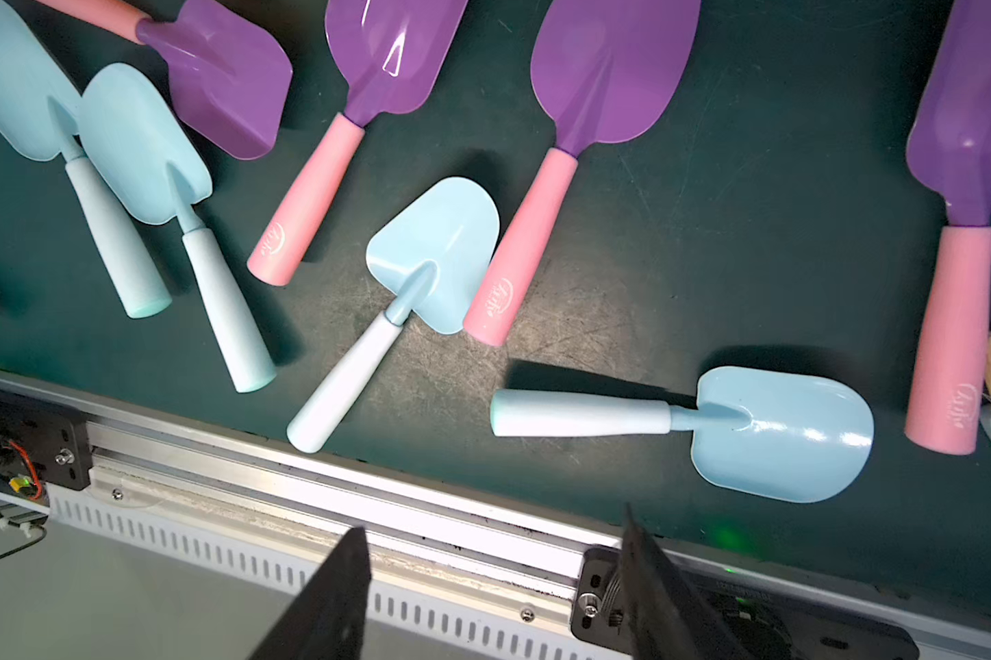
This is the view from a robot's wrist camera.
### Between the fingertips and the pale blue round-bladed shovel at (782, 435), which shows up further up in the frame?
the pale blue round-bladed shovel at (782, 435)

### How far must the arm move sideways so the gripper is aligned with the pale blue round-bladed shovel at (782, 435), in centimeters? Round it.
right 16

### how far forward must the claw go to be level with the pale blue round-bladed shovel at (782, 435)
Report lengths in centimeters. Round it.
13

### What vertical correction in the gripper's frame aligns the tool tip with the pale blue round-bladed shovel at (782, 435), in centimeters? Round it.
down 8

